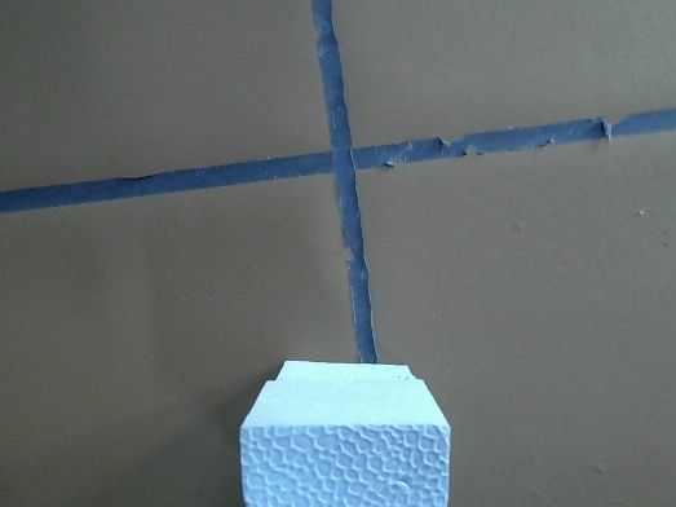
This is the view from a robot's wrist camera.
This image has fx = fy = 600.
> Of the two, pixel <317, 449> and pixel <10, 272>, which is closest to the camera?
pixel <317, 449>
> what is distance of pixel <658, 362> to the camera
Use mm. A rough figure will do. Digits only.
290
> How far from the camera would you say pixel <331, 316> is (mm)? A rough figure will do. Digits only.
288
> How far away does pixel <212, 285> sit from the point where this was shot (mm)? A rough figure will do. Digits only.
288
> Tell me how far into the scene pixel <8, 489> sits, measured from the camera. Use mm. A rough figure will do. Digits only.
288
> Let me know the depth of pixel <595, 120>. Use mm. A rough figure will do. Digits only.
287
